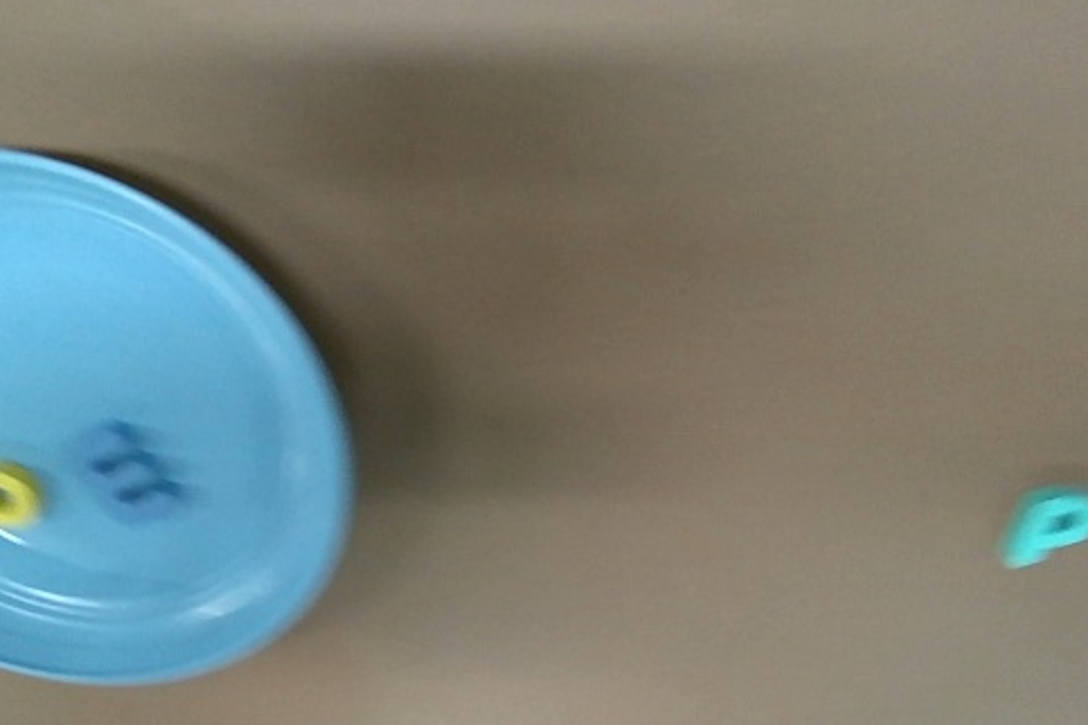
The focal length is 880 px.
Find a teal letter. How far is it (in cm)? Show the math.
Location: (1050, 518)
Endpoints: (1036, 489), (1065, 546)
Apparent size = √((1065 − 1036)² + (546 − 489)²) = 64 px
Physical size ≈ 2.4 cm
Distance from the camera = focal length × physical size / apparent size = 880 × 2.4 / 64 = 33.0 cm
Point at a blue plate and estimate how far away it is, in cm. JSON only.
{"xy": [25, 406], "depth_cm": 29.5}
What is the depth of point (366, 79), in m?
0.24
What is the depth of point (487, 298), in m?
0.28
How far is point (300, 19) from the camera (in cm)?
23.6
